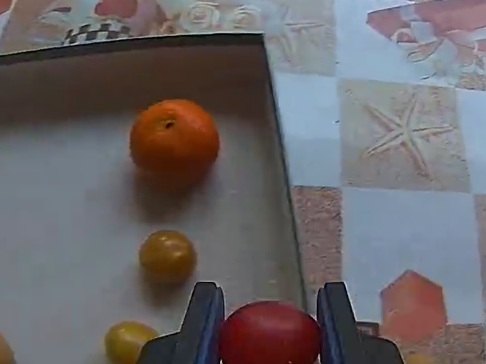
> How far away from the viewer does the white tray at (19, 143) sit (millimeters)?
227 millimeters, roughly.
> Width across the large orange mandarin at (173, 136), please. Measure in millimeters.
About 38 millimeters across.
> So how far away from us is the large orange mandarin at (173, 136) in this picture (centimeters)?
20.0 centimeters or so.
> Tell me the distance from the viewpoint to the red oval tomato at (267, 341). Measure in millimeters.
Close to 107 millimeters.
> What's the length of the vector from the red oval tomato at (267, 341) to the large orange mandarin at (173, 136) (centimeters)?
I get 11.3 centimeters.
